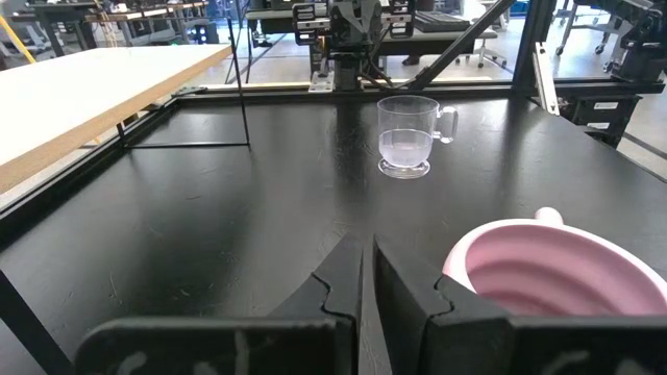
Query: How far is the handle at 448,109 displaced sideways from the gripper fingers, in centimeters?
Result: 12.3 cm to the right.
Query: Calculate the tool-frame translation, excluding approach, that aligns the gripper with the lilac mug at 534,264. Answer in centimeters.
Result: 8.7 cm to the right / 3.5 cm down.
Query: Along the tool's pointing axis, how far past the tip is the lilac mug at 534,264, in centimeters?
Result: 4.7 cm.
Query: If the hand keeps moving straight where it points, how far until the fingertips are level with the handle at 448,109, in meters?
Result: 0.315 m.
